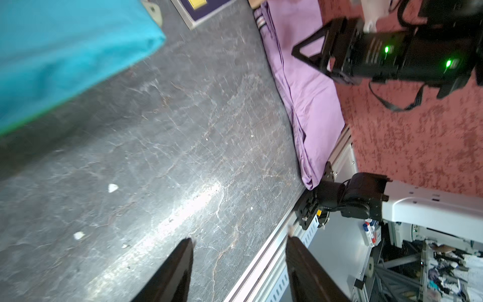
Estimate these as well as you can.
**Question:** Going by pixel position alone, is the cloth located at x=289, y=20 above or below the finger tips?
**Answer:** Above.

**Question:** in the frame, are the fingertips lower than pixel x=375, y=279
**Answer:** No.

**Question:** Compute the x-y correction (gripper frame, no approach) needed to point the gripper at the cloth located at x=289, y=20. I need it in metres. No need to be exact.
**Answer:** Right: 0.10m; up: 0.15m.

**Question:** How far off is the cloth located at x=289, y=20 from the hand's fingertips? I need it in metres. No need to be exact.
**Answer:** 0.41m.

